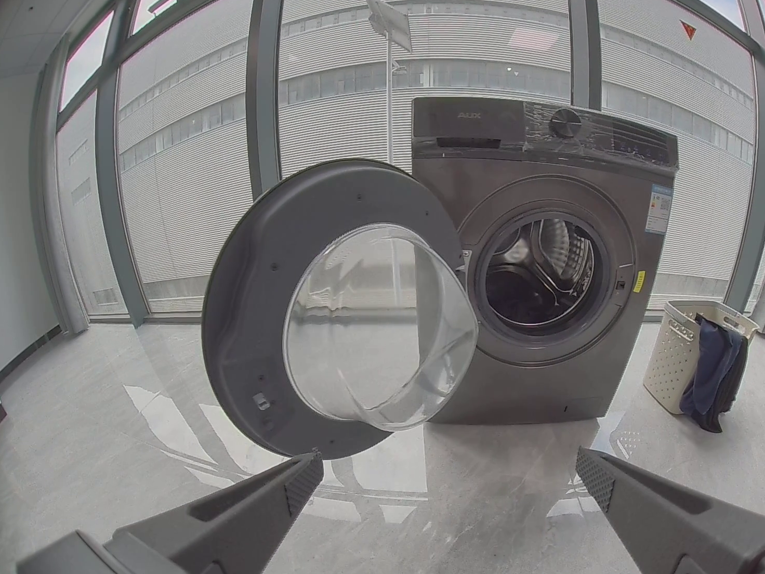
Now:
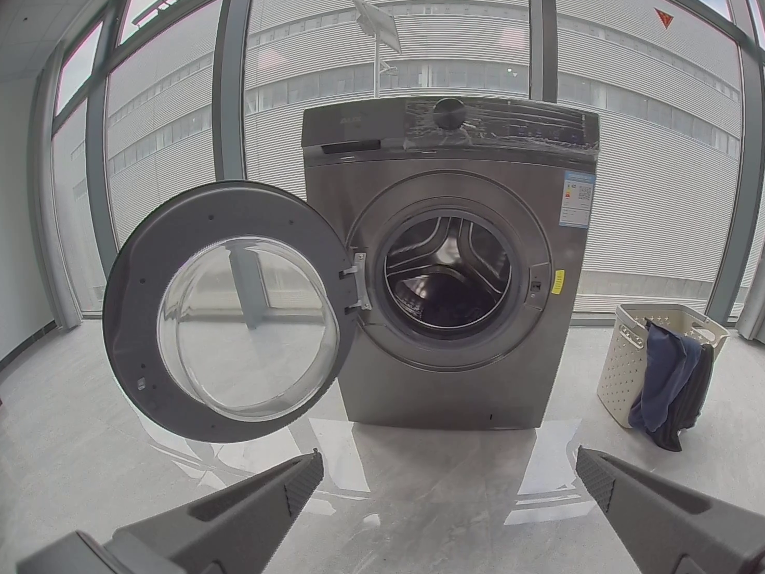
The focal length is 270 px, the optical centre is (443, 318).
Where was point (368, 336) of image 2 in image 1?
hidden
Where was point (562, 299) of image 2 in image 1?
[640, 297]
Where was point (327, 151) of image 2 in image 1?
[441, 144]
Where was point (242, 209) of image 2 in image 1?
[389, 194]
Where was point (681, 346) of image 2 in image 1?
[727, 337]
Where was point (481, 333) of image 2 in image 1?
[570, 328]
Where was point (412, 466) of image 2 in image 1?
[497, 461]
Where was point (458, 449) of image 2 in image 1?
[536, 442]
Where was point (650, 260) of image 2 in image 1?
[674, 259]
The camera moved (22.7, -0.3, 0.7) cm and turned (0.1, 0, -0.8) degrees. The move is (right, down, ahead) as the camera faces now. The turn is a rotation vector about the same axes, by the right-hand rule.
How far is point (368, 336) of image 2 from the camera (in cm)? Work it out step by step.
Same point in image 1: hidden, so can't triangulate
Depth ≈ 63.9 cm
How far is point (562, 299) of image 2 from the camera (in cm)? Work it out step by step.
Same point in image 1: (640, 297)
Lens distortion: too large to triangulate
Depth ≈ 57.5 cm
